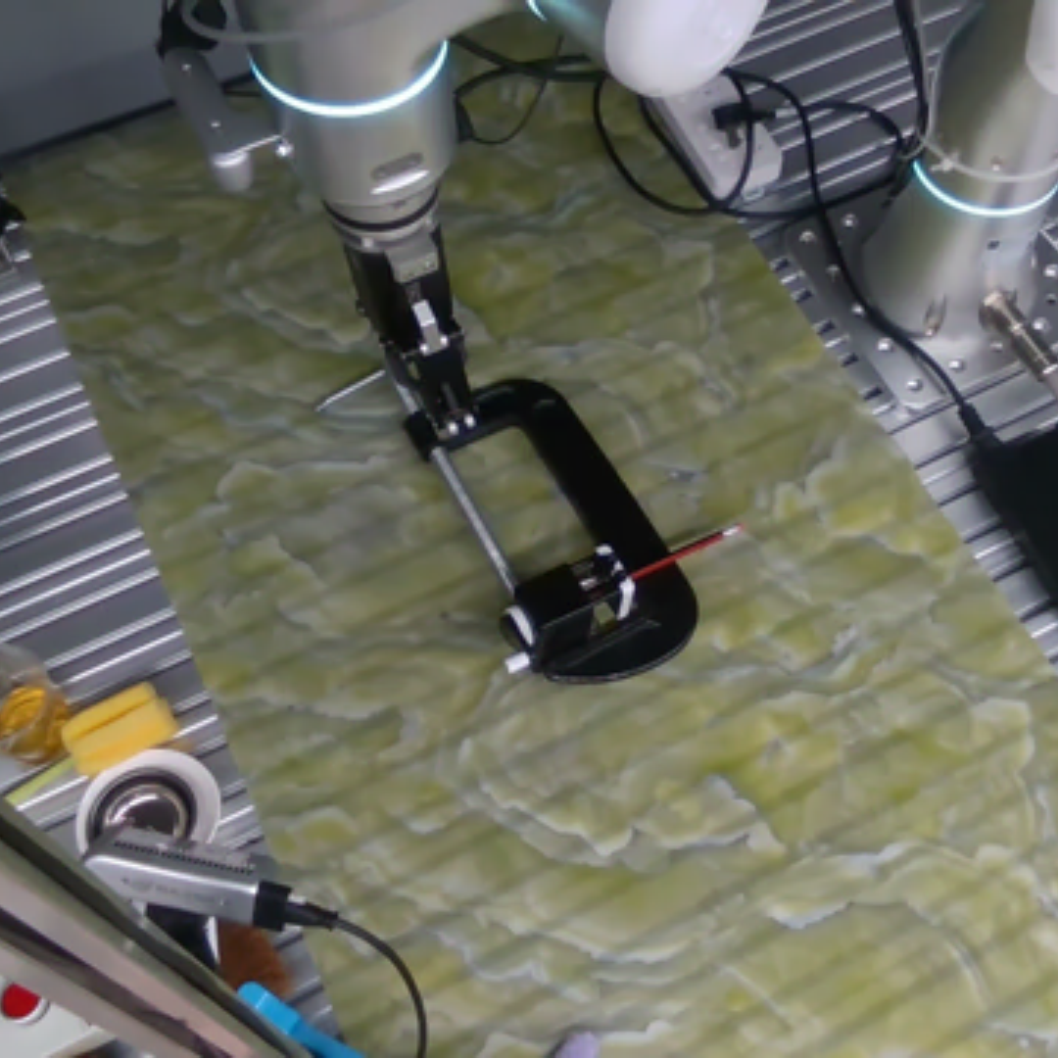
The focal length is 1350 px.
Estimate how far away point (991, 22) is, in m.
0.94
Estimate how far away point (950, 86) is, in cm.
101.1
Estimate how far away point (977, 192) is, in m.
1.06
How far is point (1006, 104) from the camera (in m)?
0.98
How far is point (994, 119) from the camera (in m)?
1.00
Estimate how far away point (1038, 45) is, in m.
0.92
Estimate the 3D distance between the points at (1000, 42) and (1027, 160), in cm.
10.8
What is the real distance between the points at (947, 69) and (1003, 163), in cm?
8.2
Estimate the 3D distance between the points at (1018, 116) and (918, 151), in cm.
11.5
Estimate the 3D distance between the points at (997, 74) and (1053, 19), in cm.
8.1
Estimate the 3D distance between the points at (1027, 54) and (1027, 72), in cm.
1.7
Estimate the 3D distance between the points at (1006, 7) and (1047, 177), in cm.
17.4
